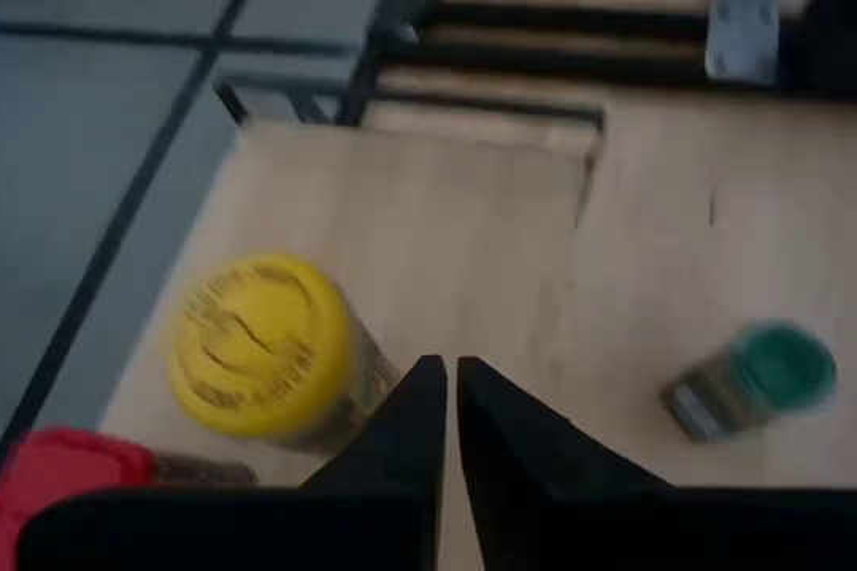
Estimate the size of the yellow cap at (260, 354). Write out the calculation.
Real span ~ 4.4 cm
Edge pixels: (260, 256), (260, 435)
Span in the image = 435 - 256 = 179 px
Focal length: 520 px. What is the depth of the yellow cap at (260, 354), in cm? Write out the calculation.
Depth = focal length * real span / span in the image = 520 * 4.4 / 179 = 12.8 cm
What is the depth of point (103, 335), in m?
1.342
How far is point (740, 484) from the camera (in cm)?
31.4
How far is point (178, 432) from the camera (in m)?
0.232
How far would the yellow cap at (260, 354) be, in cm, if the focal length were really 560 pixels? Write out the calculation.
Depth = focal length * real span / span in the image = 560 * 4.4 / 179 = 13.8 cm
